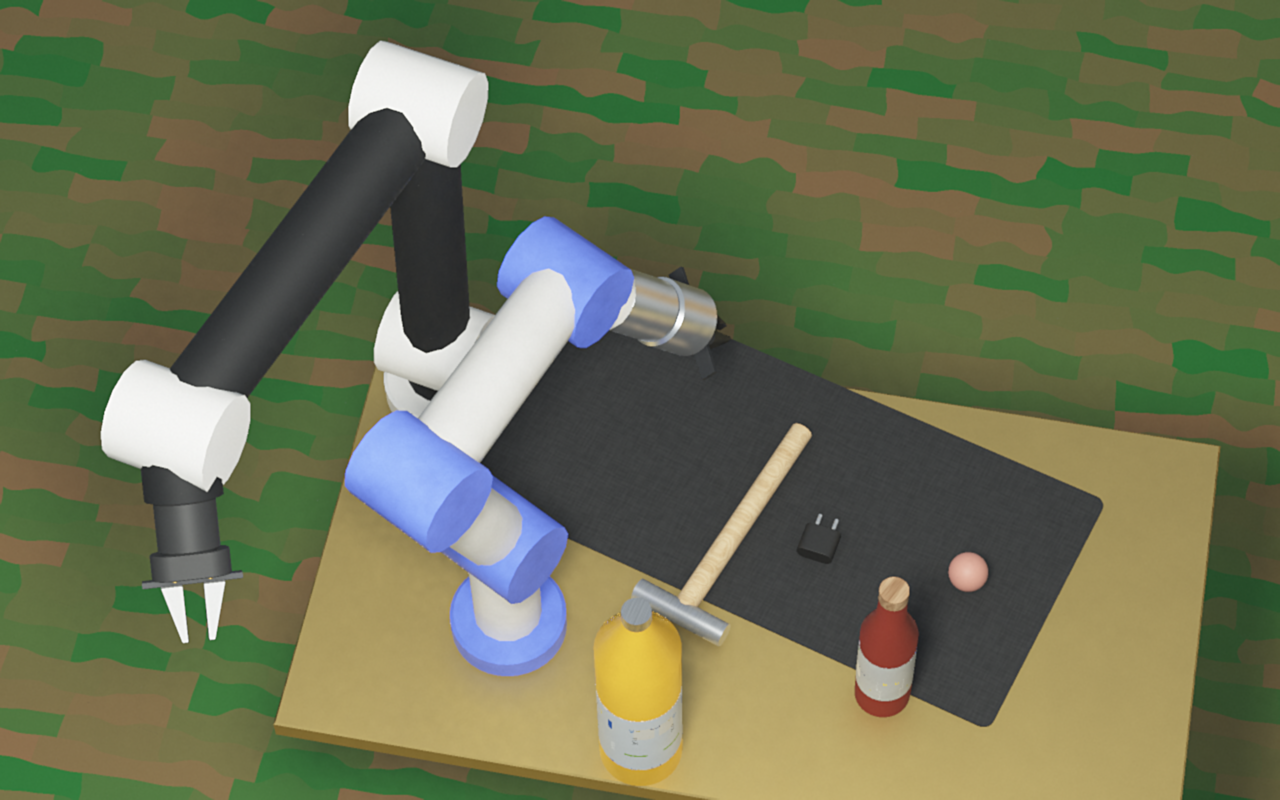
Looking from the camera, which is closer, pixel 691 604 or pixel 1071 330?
pixel 691 604

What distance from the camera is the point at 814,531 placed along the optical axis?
131.87 inches

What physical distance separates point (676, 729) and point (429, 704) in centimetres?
29.0

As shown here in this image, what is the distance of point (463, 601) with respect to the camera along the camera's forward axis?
329.6cm

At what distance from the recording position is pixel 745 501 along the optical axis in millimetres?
3368

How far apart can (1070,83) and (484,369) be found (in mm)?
1942

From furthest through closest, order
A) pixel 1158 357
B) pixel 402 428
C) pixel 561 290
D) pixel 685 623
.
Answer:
pixel 1158 357 > pixel 685 623 > pixel 561 290 > pixel 402 428

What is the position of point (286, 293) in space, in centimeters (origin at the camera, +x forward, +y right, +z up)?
(295.2, -34.3, 10.3)

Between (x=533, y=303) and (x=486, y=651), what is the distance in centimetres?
42.6

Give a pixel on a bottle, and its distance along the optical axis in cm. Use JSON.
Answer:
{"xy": [639, 694], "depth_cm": 303.2}

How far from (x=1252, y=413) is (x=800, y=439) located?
1.182 m

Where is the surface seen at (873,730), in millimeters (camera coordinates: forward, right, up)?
(3247, 249, -352)

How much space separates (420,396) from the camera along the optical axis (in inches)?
135.23

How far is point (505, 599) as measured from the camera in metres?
3.134

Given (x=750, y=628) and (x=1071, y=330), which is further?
(x=1071, y=330)

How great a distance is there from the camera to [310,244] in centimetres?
296.7

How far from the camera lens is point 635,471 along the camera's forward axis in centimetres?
341.8

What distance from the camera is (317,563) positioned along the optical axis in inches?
167.55
